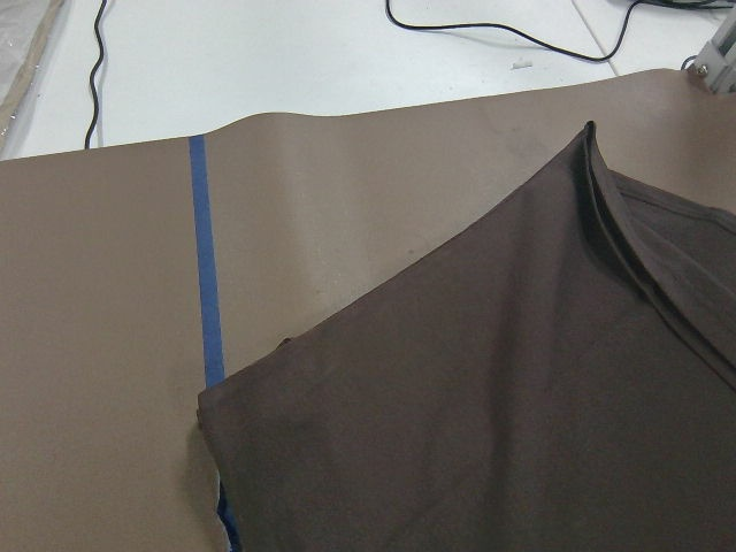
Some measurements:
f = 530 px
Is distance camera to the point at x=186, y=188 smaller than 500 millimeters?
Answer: Yes.
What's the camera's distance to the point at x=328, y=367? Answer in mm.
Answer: Roughly 283 millimeters from the viewpoint.
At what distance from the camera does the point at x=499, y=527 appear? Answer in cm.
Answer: It's roughly 25.3 centimeters from the lens.
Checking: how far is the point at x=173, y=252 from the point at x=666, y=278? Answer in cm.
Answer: The distance is about 29.3 centimeters.
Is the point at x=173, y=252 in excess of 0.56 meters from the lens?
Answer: No.
